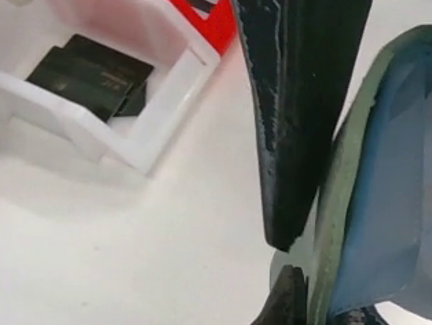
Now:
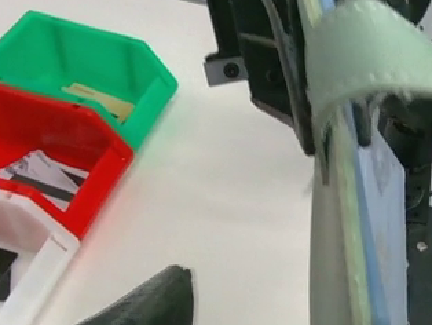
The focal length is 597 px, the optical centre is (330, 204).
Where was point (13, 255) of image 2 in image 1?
[149, 68]
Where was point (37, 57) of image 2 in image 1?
out of view
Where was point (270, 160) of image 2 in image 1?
out of view
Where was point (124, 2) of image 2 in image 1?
out of view
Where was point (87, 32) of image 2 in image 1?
out of view
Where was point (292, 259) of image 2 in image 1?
out of view
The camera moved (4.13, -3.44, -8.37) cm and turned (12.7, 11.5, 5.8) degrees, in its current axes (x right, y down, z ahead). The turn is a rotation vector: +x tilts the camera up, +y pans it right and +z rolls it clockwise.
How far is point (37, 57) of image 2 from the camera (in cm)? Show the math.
Match in image 1: out of view, so can't triangulate
Depth: about 69.3 cm
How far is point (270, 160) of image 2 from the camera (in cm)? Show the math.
Match in image 1: out of view, so can't triangulate
Depth: about 69.9 cm
